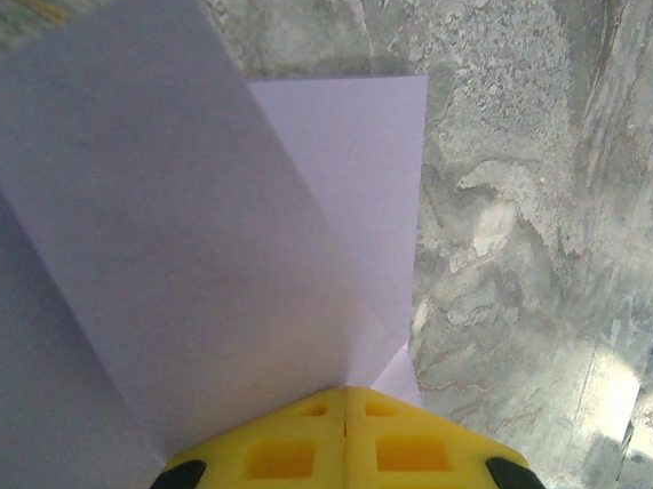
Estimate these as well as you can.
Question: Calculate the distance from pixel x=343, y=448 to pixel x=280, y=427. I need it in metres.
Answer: 0.012m

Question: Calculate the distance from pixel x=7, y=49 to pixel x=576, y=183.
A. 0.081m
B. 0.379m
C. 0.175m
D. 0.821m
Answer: C

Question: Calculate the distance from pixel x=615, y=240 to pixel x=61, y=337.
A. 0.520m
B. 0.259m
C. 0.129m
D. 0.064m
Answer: B

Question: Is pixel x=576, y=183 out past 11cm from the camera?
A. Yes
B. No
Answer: A

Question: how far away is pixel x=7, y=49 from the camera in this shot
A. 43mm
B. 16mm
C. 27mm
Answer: A

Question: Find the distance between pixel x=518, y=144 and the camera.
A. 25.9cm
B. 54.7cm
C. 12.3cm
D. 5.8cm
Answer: C

